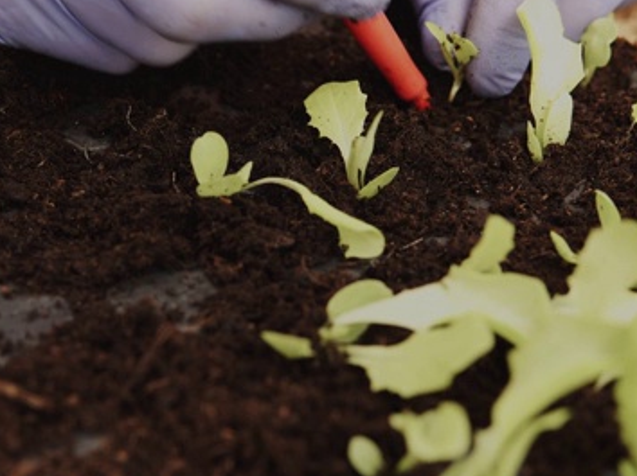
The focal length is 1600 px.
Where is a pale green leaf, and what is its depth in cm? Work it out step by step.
Location: (423, 358)
Edge pixels: (366, 372), (492, 338)
Size in pixels = sqrt((492 - 366)**2 + (372 - 338)**2) = 131 px
Physical size ~ 2.5 cm
Distance from the camera = focal length * physical size / size in pixels = 1600 * 2.5 / 131 = 30.5 cm
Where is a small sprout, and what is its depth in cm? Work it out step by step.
Location: (240, 182)
Edge pixels: (189, 151), (384, 246)
Size in pixels = sqrt((384 - 189)**2 + (246 - 151)**2) = 217 px
Physical size ~ 5.0 cm
Distance from the camera = focal length * physical size / size in pixels = 1600 * 5.0 / 217 = 36.9 cm
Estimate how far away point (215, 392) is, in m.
0.321
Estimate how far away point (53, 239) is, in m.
0.371
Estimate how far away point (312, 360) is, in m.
0.333
